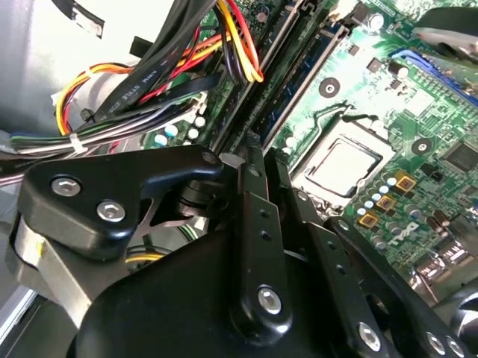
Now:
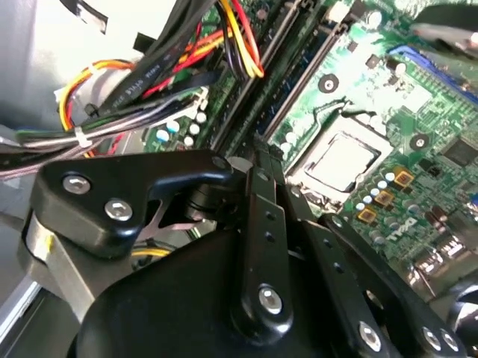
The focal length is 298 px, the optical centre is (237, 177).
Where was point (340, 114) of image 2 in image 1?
[341, 118]
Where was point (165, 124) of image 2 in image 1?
[163, 128]
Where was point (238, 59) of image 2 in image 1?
[237, 63]
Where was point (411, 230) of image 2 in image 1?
[413, 235]
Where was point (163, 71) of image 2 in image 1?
[160, 77]
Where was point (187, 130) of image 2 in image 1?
[185, 135]
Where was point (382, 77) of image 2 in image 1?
[383, 81]
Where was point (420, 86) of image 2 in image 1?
[423, 90]
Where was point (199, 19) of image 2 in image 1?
[197, 22]
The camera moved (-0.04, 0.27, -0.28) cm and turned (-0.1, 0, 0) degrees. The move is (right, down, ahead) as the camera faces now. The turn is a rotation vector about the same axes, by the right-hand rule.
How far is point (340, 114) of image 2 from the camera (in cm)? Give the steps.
Match in image 1: (341, 118)
Lens distortion: small
With the camera's turn undone = (341, 118) rotated by (0.1, 0, 0) degrees = (341, 117)
Disparity in y = 117 − 114 = 3 px, too small to triangulate
Depth by eye ≈ 17.7 cm
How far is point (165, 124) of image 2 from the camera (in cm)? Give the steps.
Match in image 1: (163, 128)
Lens distortion: small
With the camera's turn undone = (163, 128) rotated by (0.1, 0, 0) degrees = (163, 127)
Disparity in y = 127 − 124 = 3 px, too small to triangulate
Depth by eye ≈ 18.1 cm
